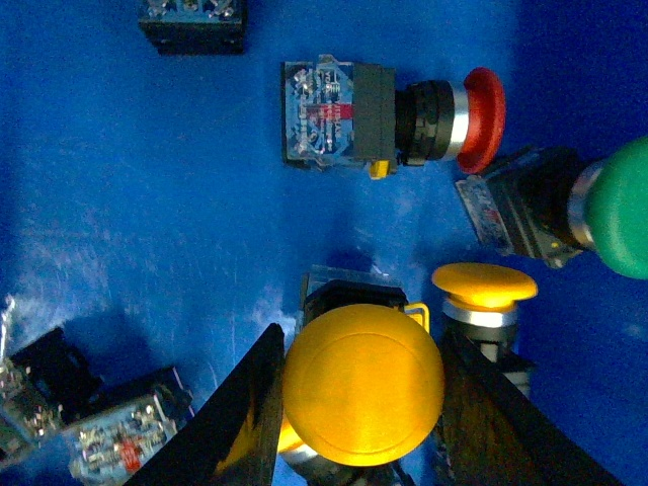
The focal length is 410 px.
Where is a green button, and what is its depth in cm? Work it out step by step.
Location: (620, 208)
Edge pixels: (616, 152), (616, 271)
Apparent span = 271 − 152 = 119 px
True span ≈ 3.1 cm
Distance = focal length × true span / apparent span = 410 × 3.1 / 119 = 10.7 cm
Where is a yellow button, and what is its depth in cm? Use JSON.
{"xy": [361, 389], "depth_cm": 8.5}
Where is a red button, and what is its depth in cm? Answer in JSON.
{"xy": [390, 112], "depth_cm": 13.6}
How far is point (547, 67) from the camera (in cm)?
16.7
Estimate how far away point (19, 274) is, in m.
0.15
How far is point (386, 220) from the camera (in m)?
0.17
